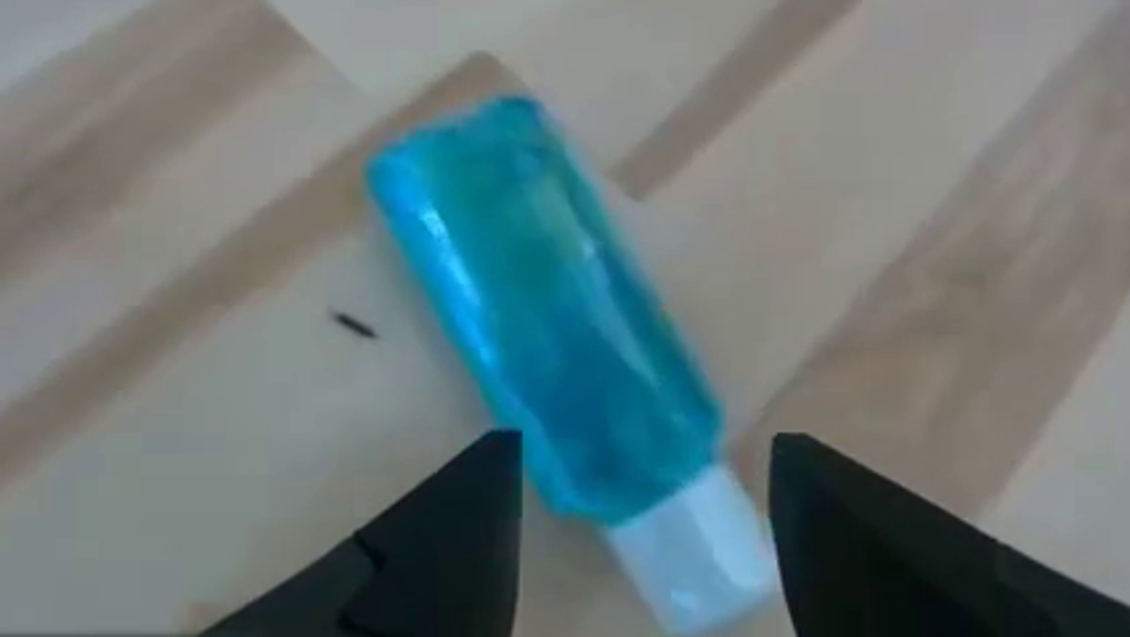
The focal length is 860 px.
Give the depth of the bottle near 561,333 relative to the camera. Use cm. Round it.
14

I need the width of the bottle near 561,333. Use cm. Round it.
3

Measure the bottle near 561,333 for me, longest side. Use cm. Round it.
9

